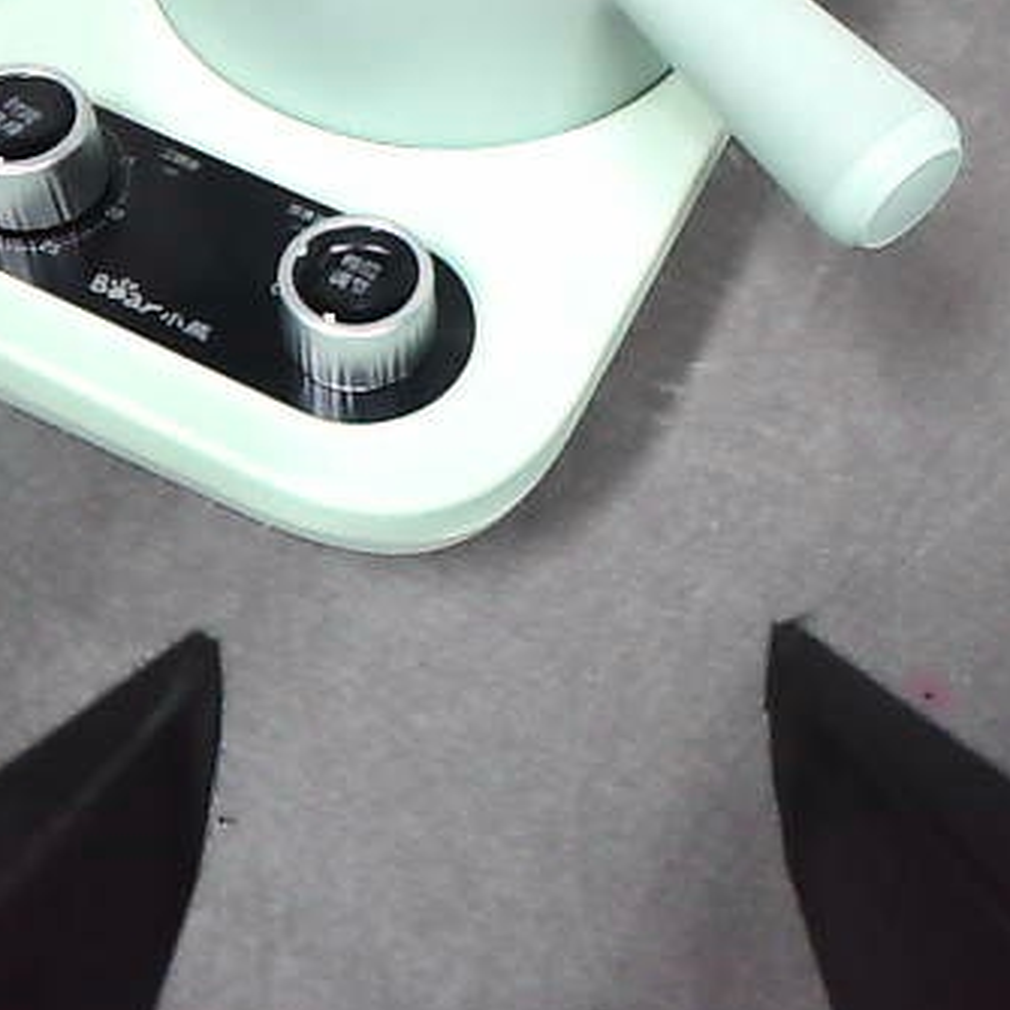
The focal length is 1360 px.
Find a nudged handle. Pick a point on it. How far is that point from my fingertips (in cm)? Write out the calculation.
Where the fingertips would meet: at (502, 674), depth ≈ 12.3 cm
Nudged handle: at (851, 140), depth ≈ 25.1 cm
Ahead = object depth − fingertip depth = 25.1 − 12.3 = 12.8 cm
Right of the fingertips ≈ 6.5 cm
Down from the fingertips ≈ -6.8 cm
Straight-line distance = √(ahead² + right² + down²) = √(12.8² + 6.5² + (-6.8)²) = 15.9 cm
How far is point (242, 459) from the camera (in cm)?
27.9
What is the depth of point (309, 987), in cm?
27.5
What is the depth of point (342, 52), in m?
0.305
